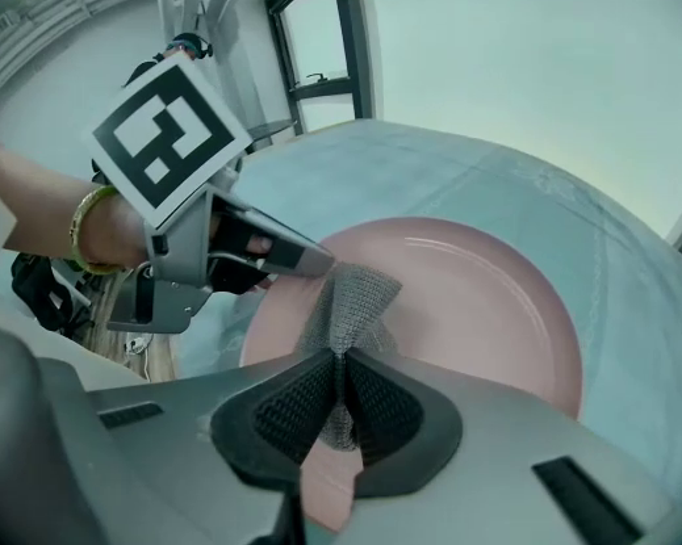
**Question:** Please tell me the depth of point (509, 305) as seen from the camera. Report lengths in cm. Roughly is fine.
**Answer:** 15

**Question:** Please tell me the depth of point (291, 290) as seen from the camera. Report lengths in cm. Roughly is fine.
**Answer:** 18

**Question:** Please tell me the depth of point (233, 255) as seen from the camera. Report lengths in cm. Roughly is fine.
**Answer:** 13

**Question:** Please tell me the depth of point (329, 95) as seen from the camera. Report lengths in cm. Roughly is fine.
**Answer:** 112

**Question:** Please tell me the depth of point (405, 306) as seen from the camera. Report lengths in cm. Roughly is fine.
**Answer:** 18

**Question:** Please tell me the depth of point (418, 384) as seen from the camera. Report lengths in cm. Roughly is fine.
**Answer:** 7

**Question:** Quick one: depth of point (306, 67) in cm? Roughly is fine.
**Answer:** 109

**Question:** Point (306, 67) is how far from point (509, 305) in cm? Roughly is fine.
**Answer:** 196

